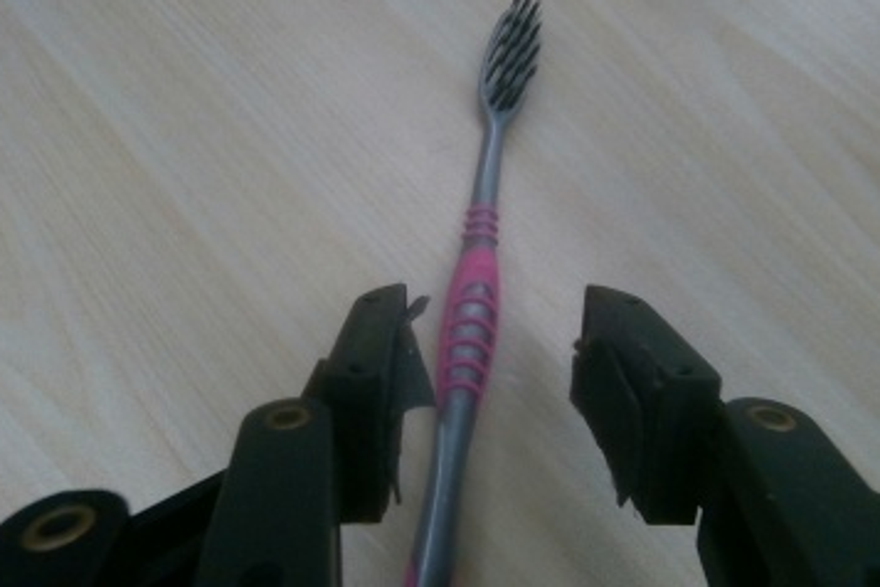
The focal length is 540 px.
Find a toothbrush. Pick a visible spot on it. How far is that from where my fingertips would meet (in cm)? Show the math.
Where the fingertips would meet: pixel (487, 332), depth ≈ 11.2 cm
Toothbrush: pixel (484, 257), depth ≈ 13.0 cm
Forward = object depth − fingertip depth = 13.0 − 11.2 = 1.8 cm
Right of the fingertips ≈ 0.1 cm
Down from the fingertips ≈ -1.7 cm
Total distance = √(forward² + right² + down²) = √(1.8² + 0.1² + (-1.7)²) = 2.5 cm
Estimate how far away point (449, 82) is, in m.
0.147
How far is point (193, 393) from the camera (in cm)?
13.3
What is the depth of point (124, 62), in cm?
15.0
